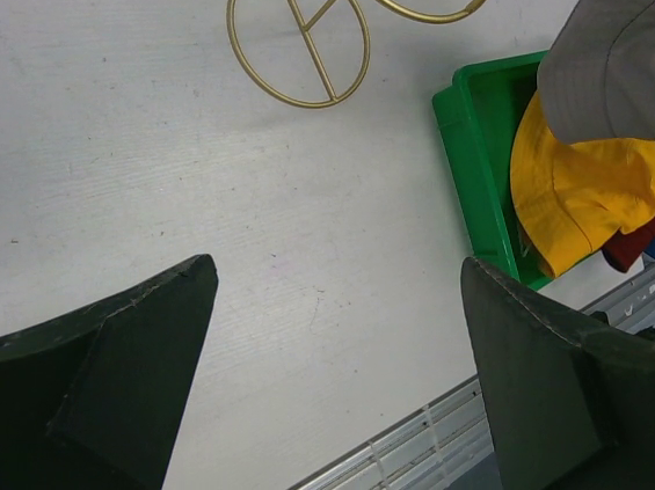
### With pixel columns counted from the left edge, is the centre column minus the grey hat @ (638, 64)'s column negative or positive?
negative

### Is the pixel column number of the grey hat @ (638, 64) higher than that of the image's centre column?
yes

